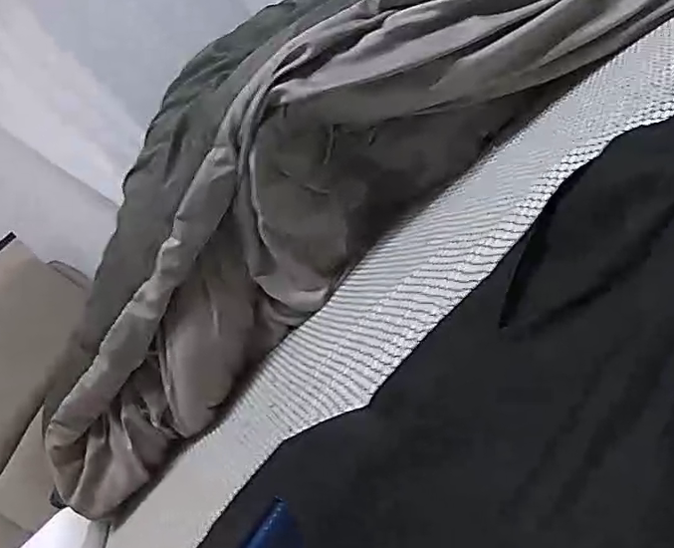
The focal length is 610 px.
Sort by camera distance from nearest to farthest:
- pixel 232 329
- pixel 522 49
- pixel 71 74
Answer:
pixel 522 49
pixel 232 329
pixel 71 74

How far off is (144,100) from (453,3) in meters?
1.530

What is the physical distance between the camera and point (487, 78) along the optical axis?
0.644 metres

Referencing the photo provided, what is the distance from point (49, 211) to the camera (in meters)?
2.087

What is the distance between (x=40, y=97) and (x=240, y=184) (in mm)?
1563

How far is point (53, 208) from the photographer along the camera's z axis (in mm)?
2080

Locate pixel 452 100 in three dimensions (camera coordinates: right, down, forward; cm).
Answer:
(12.0, -19.4, 66.4)

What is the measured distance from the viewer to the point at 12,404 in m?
1.656

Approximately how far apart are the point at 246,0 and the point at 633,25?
4.541 feet

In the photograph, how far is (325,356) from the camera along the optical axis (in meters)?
0.650

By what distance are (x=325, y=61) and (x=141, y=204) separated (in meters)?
0.343

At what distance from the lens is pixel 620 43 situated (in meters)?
0.601

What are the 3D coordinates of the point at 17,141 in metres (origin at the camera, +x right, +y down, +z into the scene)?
(-1.165, -0.470, 1.953)

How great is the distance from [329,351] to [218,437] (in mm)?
253

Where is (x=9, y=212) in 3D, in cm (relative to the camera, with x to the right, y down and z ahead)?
(-127.1, -25.1, 211.2)

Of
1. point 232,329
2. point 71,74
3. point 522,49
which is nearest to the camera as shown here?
point 522,49

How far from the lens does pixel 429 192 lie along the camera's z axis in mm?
778

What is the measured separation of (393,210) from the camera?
2.625ft

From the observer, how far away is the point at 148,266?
0.825 meters

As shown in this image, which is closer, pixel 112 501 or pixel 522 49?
pixel 522 49

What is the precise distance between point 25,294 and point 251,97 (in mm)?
1631

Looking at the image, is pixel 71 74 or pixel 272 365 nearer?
pixel 272 365
